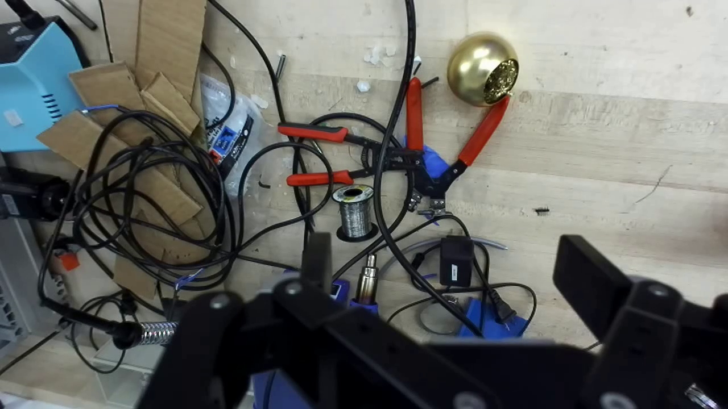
Along the camera's viewing axis, the point at column 450, row 352 is 0.093 m out.
The camera's distance to the point at column 59, row 343 comes out to 0.783 m.
Checking the point at column 92, row 76 against the point at column 288, row 376, the one with less depth is the point at column 288, row 376.
The depth of the point at column 347, row 288 is 0.580 m.
From where the picture was taken, the point at column 447, row 234 is about 0.534 m away.
